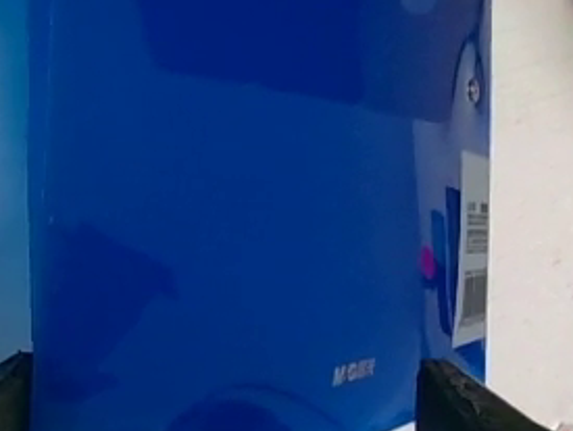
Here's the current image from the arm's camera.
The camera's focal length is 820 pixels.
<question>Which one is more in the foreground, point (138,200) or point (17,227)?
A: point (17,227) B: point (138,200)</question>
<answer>B: point (138,200)</answer>
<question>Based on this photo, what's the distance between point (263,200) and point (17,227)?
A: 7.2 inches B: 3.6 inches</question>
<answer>B: 3.6 inches</answer>
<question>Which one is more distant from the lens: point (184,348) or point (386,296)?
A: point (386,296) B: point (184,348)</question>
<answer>A: point (386,296)</answer>
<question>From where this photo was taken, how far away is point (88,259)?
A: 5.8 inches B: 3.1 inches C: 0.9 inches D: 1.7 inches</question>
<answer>A: 5.8 inches</answer>
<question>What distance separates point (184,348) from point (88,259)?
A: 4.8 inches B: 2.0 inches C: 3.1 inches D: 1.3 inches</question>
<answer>D: 1.3 inches</answer>
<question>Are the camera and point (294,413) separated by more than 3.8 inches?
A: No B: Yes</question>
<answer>B: Yes</answer>
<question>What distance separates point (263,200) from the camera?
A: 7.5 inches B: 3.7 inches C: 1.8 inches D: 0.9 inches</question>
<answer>A: 7.5 inches</answer>
